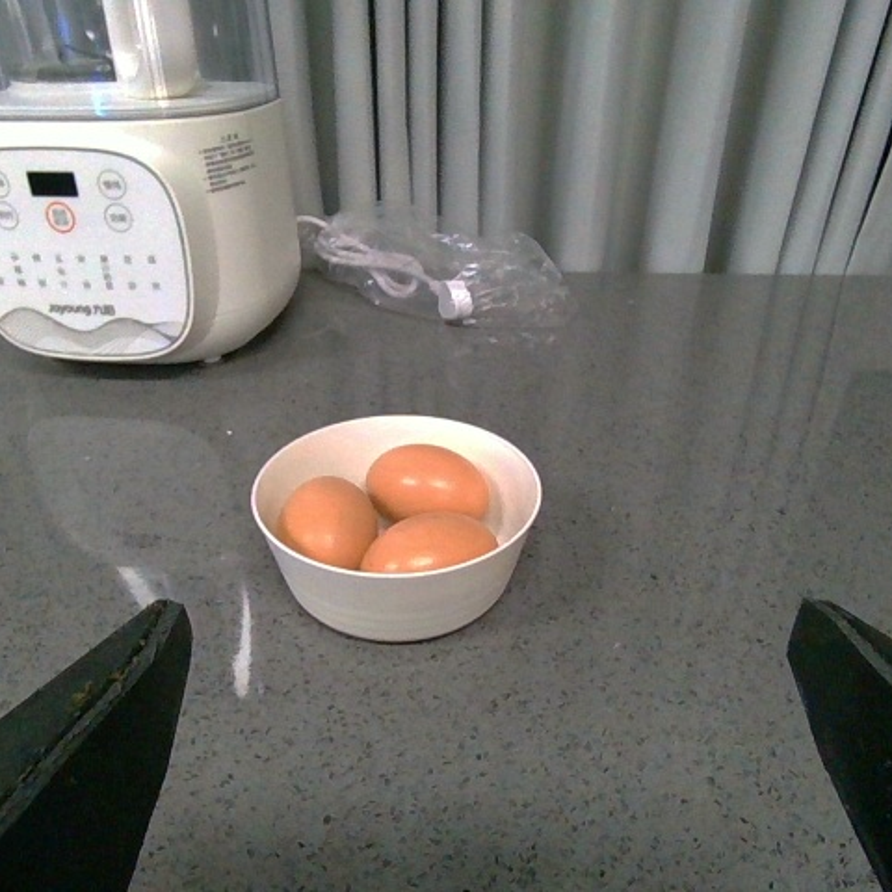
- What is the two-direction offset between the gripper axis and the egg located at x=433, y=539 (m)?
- In gripper coordinates, pointing the fingers straight at the egg located at x=433, y=539 calls for a shift of 0.002 m to the left and 0.098 m down.
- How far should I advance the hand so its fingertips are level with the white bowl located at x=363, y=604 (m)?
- About 0.133 m along the axis.
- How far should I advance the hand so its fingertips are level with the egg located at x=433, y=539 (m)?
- About 0.151 m along the axis.
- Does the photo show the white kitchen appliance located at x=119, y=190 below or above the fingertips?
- The white kitchen appliance located at x=119, y=190 appears above the fingertips in the photo.
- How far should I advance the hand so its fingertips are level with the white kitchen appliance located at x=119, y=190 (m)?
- About 0.375 m along the axis.
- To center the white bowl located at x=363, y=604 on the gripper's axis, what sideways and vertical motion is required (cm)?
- You'd move 2.8 cm to the left and 11.5 cm down.
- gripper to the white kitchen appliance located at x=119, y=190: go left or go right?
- Hmm, left.
